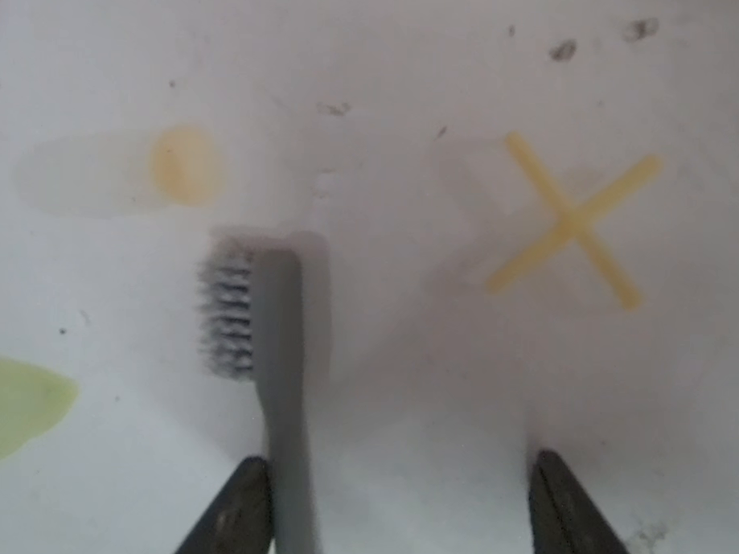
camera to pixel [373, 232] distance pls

90 mm

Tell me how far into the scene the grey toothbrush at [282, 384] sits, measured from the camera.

100 mm

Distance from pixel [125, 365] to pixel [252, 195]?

39 mm

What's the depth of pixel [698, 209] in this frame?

82 mm

